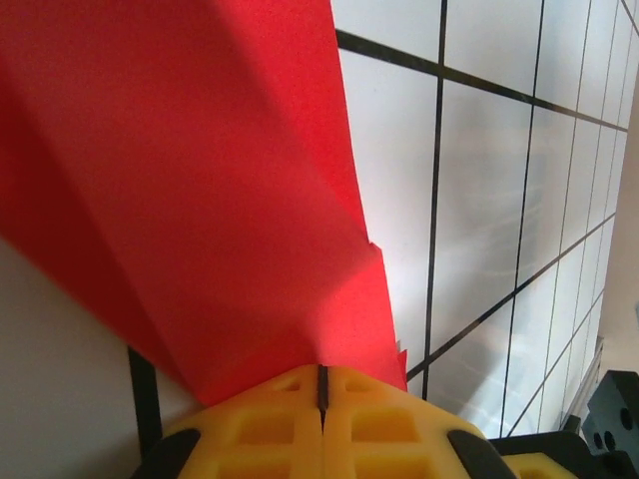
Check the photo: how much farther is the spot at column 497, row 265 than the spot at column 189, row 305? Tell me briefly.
4.9 inches behind.
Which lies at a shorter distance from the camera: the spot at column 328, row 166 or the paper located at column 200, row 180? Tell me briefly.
The paper located at column 200, row 180, by the look of it.
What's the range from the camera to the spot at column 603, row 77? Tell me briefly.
Looks like 12.5 inches.
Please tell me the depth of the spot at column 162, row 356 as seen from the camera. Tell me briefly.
Approximately 2.5 inches.
